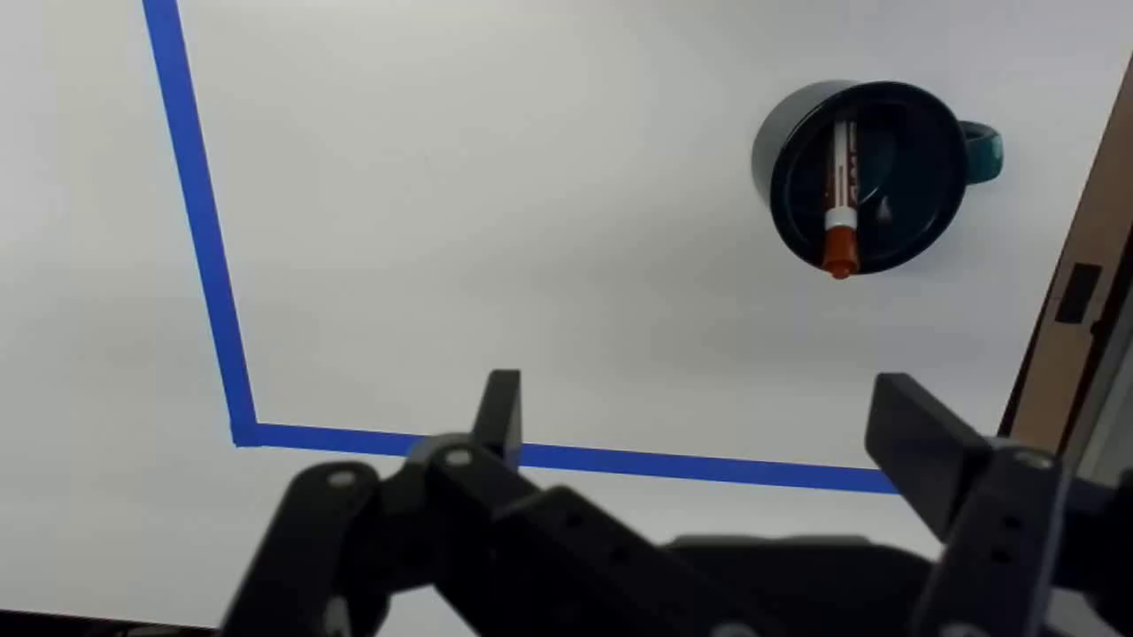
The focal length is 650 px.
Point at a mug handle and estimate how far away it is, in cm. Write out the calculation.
Location: (982, 152)
Endpoints: (980, 123), (987, 181)
Size in the image = sqrt((987 - 980)**2 + (181 - 123)**2) = 58 px
Actual size ~ 3.4 cm
Distance from the camera = focal length * actual size / size in the image = 650 * 3.4 / 58 = 38.1 cm
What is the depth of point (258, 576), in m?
0.087
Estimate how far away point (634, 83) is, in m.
0.424
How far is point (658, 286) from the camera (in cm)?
48.2
